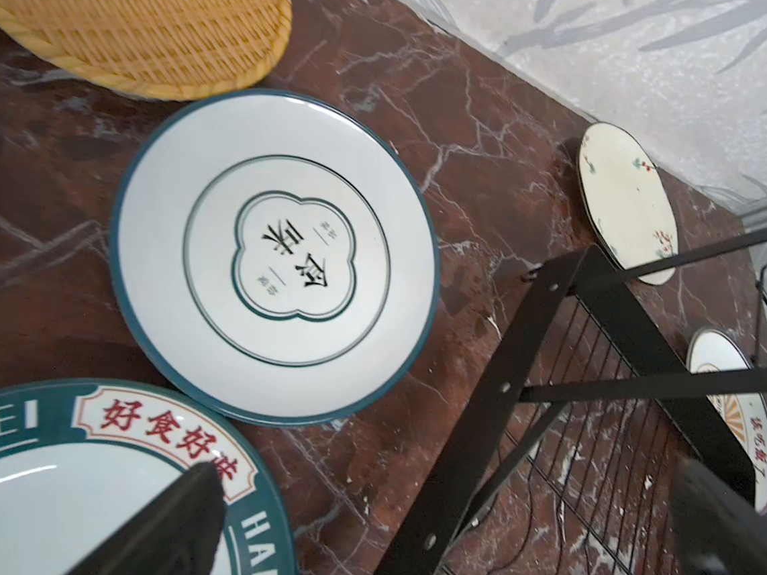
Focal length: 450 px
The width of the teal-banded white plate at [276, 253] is 19.7 cm.
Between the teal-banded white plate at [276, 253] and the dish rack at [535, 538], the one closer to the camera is the teal-banded white plate.
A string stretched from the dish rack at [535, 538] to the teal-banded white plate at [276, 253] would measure 27.8 cm.
